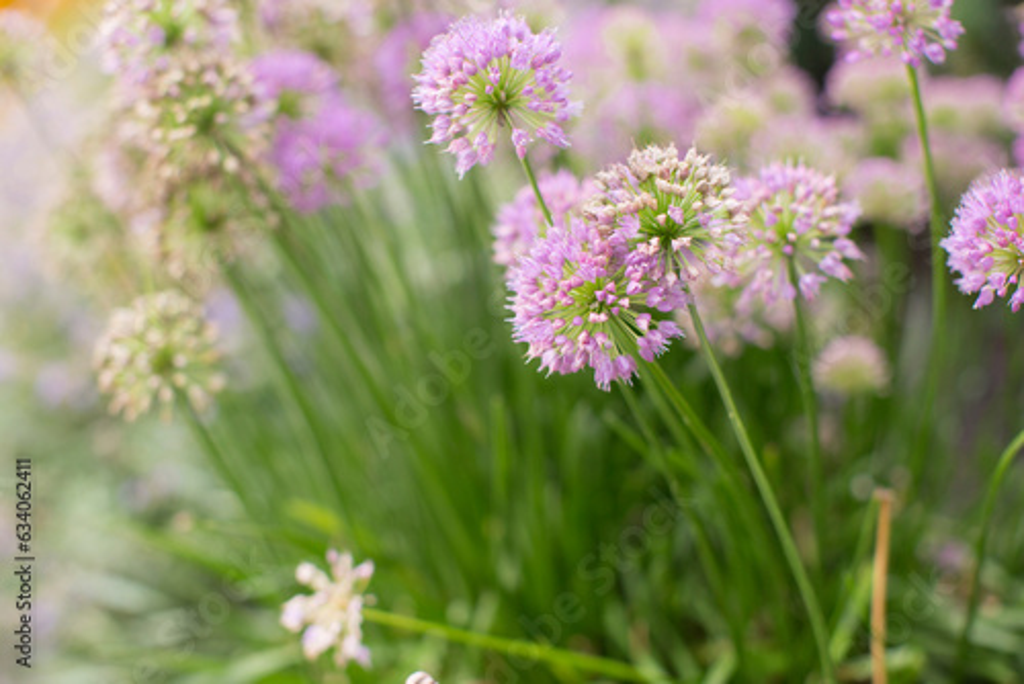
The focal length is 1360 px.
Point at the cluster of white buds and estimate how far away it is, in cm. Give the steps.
Location: (158, 355)
Edge pixels: (101, 386), (214, 328)
Span in pixels = sqrt((214 - 101)^2 + (386 - 328)^2) = 127 px
True span: about 4.3 cm
Depth = focal length * true span / span in pixels = 1360 * 4.3 / 127 = 46.0 cm
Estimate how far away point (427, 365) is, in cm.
58.0
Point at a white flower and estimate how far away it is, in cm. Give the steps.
Location: (330, 609)
Edge pixels: (332, 549), (338, 666)
Span in pixels = sqrt((338 - 332)^2 + (666 - 549)^2) = 117 px
True span: about 3.5 cm
Depth = focal length * true span / span in pixels = 1360 * 3.5 / 117 = 40.7 cm
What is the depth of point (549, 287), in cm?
33.6
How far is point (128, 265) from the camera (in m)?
0.620
